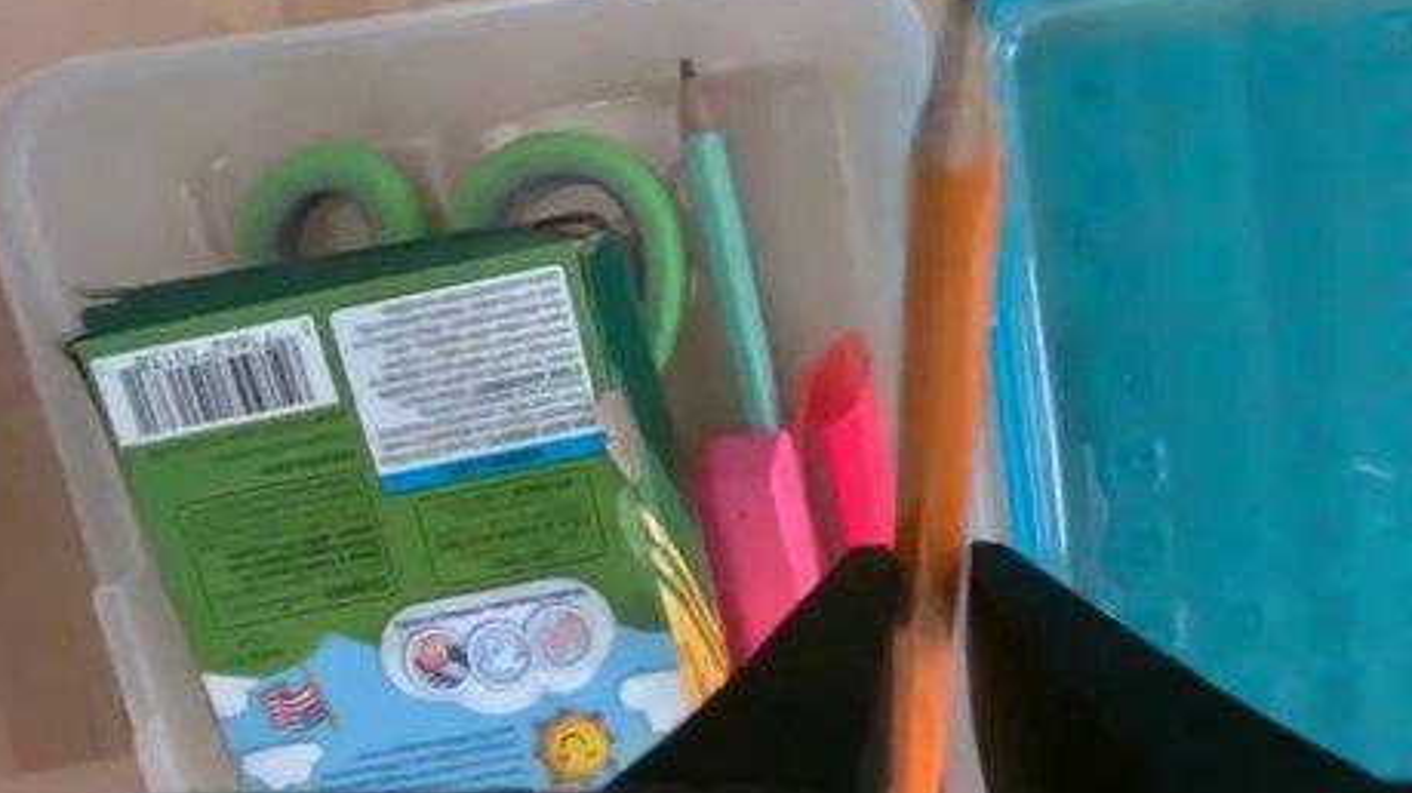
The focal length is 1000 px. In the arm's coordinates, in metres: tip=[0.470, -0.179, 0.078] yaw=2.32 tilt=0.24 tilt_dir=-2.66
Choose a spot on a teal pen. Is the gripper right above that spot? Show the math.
Teal pen: at (736, 293)
Where the gripper would land: (880, 472)
Gap right in the picture ~ -0.024 m
Gap up in the picture ~ 0.030 m
Picture right, in the arm's axes = (cos(yaw), sin(yaw)) = (cos(2.32), sin(2.32)) = (-0.681, 0.732)
Picture up, in the arm's axes = (-sin(yaw), cos(yaw)) = (-0.732, -0.681)
Move = gap right * picture right + gap up * picture up = -0.024 * (-0.681, 0.732) + 0.030 * (-0.732, -0.681) = (-0.006, -0.038) m
Target = tip + move = (0.470, -0.179) + (-0.006, -0.038) = (0.464, -0.217) m
Length of the move = sqrt((-0.006)**2 + (-0.038)**2) = 0.038 m
Lined up (within 0.02 m)? 0.038 >= 0.02, so no
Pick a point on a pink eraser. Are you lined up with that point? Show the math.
Pink eraser: at (749, 517)
Where the gripper would land: (880, 472)
Gap right in the picture ~ -0.022 m
Gap up in the picture ~ -0.008 m
Picture right, in the arm's axes = (cos(yaw), sin(yaw)) = (cos(2.32), sin(2.32)) = (-0.681, 0.732)
Picture up, in the arm's axes = (-sin(yaw), cos(yaw)) = (-0.732, -0.681)
Move = gap right * picture right + gap up * picture up = -0.022 * (-0.681, 0.732) + (-0.008) * (-0.732, -0.681) = (0.021, -0.011) m
Target = tip + move = (0.470, -0.179) + (0.021, -0.011) = (0.491, -0.190) m
Length of the move = sqrt(0.021**2 + (-0.011)**2) = 0.024 m
Lined up (within 0.02 m)? 0.024 >= 0.02, so no
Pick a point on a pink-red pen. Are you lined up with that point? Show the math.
Pink-red pen: at (841, 428)
Where the gripper would land: (880, 472)
Gap right in the picture ~ -0.007 m
Gap up in the picture ~ 0.008 m
Picture right, in the arm's axes = (cos(yaw), sin(yaw)) = (cos(2.32), sin(2.32)) = (-0.681, 0.732)
Picture up, in the arm's axes = (-sin(yaw), cos(yaw)) = (-0.732, -0.681)
Move = gap right * picture right + gap up * picture up = -0.007 * (-0.681, 0.732) + 0.008 * (-0.732, -0.681) = (-0.001, -0.011) m
Target = tip + move = (0.470, -0.179) + (-0.001, -0.011) = (0.469, -0.190) m
Length of the move = sqrt((-0.001)**2 + (-0.011)**2) = 0.011 m
Lined up (within 0.02 m)? 0.011 < 0.02, so yes
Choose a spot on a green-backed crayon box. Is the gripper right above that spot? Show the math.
Green-backed crayon box: at (367, 536)
Where the gripper would land: (880, 472)
Gap right in the picture ~ -0.076 m
Gap up in the picture ~ -0.003 m
Picture right, in the arm's axes = (cos(yaw), sin(yaw)) = (cos(2.32), sin(2.32)) = (-0.681, 0.732)
Picture up, in the arm's axes = (-sin(yaw), cos(yaw)) = (-0.732, -0.681)
Move = gap right * picture right + gap up * picture up = -0.076 * (-0.681, 0.732) + (-0.003) * (-0.732, -0.681) = (0.054, -0.054) m
Target = tip + move = (0.470, -0.179) + (0.054, -0.054) = (0.524, -0.233) m
Length of the move = sqrt(0.054**2 + (-0.054)**2) = 0.076 m
Lined up (within 0.02 m)? 0.076 >= 0.02, so no
